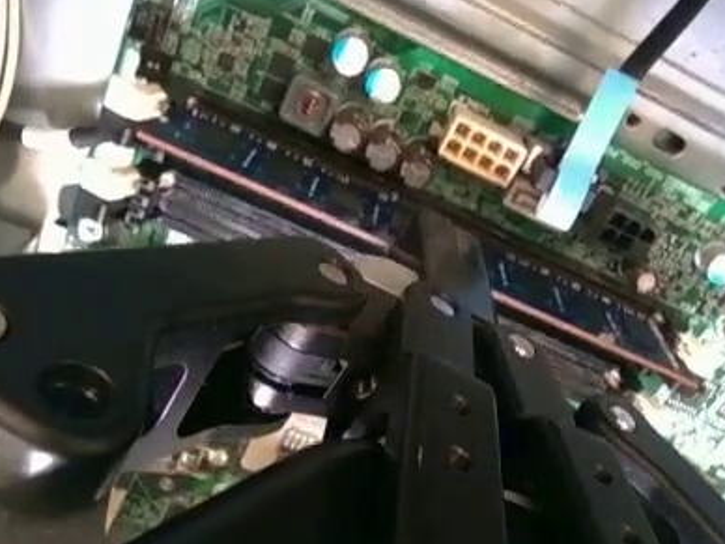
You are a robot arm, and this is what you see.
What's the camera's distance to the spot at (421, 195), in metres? 0.178
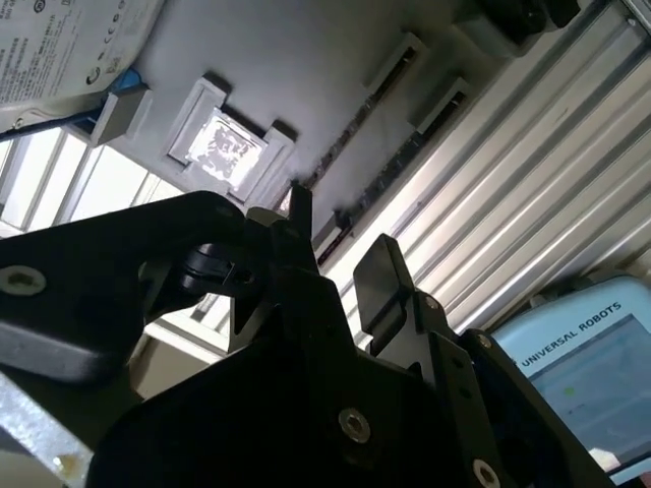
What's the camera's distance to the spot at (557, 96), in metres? 0.245
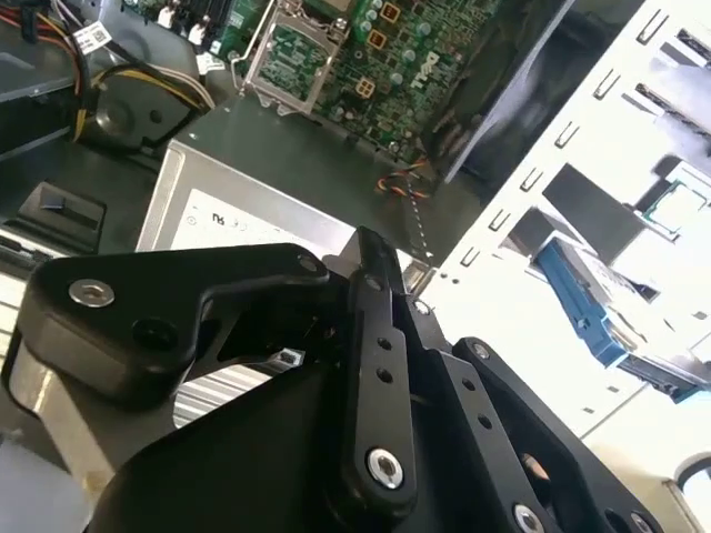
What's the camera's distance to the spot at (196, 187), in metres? 0.210
